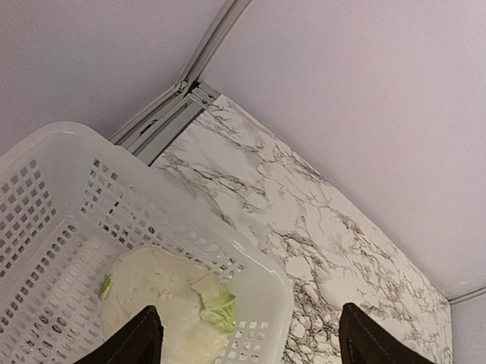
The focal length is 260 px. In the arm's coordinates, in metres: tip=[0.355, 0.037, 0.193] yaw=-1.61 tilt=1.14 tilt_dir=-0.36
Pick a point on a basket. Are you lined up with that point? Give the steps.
Basket: pixel (81, 202)
Going straight down, the gripper lands at: (170, 326)
Error right in the picture ≈ -0.094 m
Error up in the picture ≈ 0.104 m
Picture right, in the arm's axes = (cos(yaw), sin(yaw)) = (cos(-1.61), sin(-1.61)) = (-0.039, -0.999)
Picture up, in the arm's axes = (-sin(yaw), cos(yaw)) = (0.999, -0.039)
Move = error right · picture right + error up · picture up = -0.094 · (-0.039, -0.999) + 0.104 · (0.999, -0.039) = (0.108, 0.090) m
New position = tip + move = (0.355, 0.037) + (0.108, 0.090) = (0.463, 0.127) m
Distance to move = √(0.108² + 0.090²) = 0.141 m
Lined up (within 0.02 m)? 0.141 ≥ 0.02, so no
